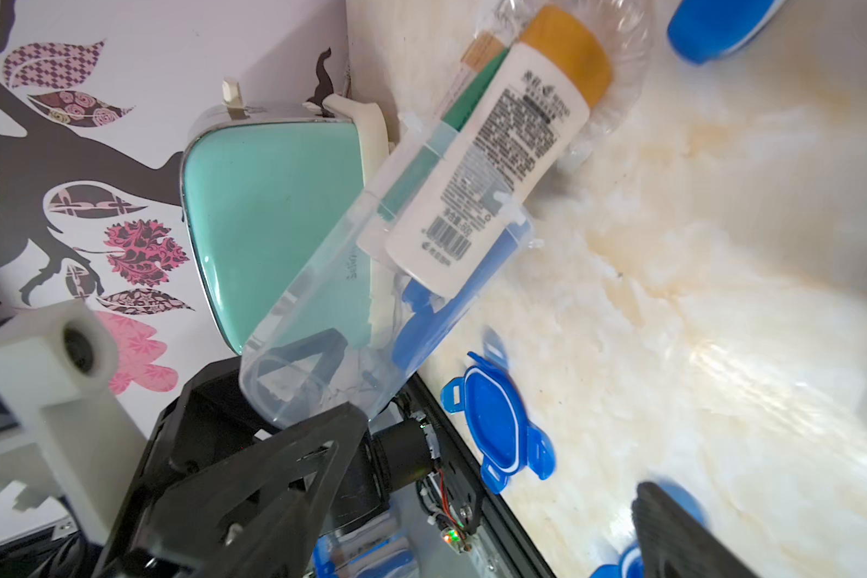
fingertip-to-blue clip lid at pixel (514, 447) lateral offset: Right 3.3 centimeters.
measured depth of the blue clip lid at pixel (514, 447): 28.7 centimeters.
